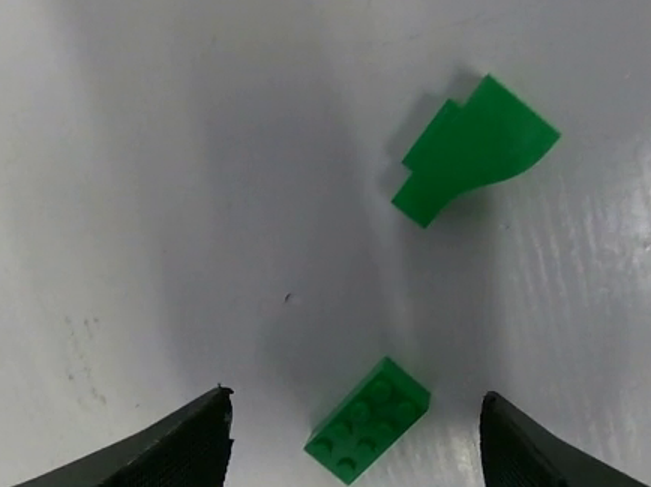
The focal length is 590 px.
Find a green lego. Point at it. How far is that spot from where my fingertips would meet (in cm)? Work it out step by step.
Where the fingertips would meet: pixel (354, 401), depth ≈ 14.9 cm
Green lego: pixel (384, 406), depth ≈ 14.9 cm
Ahead = object depth - fingertip depth = 14.9 - 14.9 = 0.0 cm
Right of the fingertips ≈ 0.8 cm
Down from the fingertips ≈ 0.1 cm
Total distance = √(ahead² + right² + down²) = √(0.0² + 0.8² + 0.1²) = 0.8 cm
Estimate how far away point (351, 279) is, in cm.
14.5
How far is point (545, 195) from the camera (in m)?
0.13
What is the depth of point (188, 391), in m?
0.16
